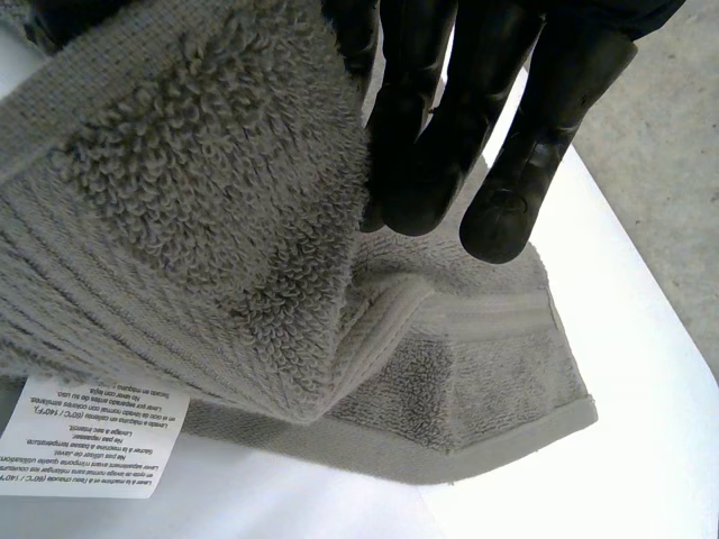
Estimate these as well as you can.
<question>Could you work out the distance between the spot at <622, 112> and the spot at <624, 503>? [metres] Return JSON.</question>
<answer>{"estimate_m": 0.472}</answer>
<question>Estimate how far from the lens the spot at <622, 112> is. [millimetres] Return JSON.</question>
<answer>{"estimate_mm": 567}</answer>
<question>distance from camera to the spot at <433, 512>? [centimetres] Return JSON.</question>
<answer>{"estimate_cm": 20.4}</answer>
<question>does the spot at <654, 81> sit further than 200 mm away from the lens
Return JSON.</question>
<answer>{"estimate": true}</answer>
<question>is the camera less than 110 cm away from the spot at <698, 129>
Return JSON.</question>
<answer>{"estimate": true}</answer>
